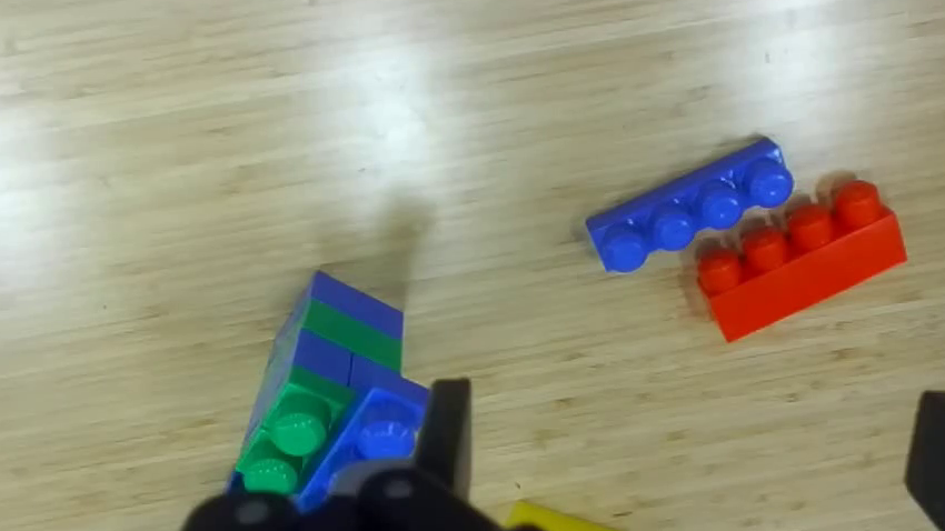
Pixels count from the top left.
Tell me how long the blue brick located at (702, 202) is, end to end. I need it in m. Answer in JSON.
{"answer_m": 0.123}

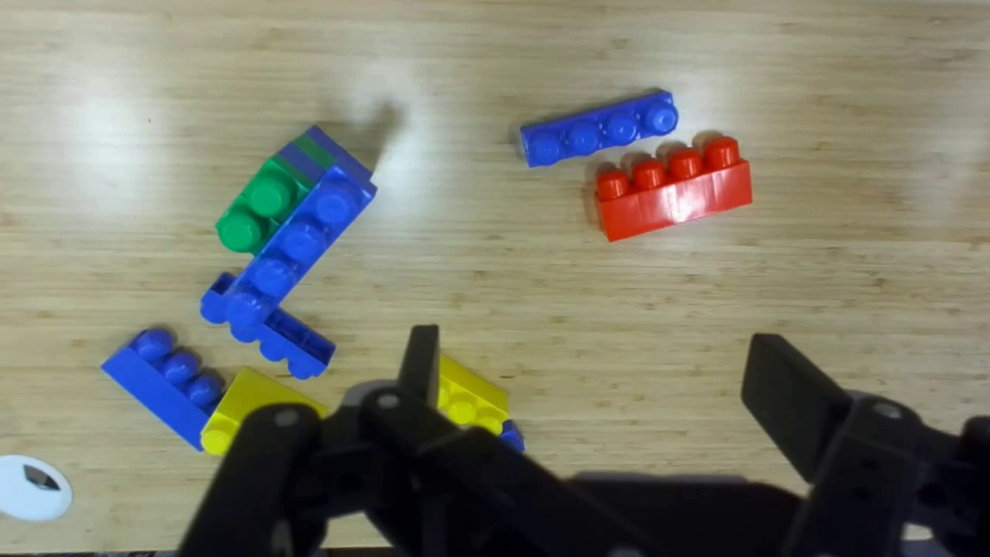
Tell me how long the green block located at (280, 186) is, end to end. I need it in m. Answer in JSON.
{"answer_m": 0.065}

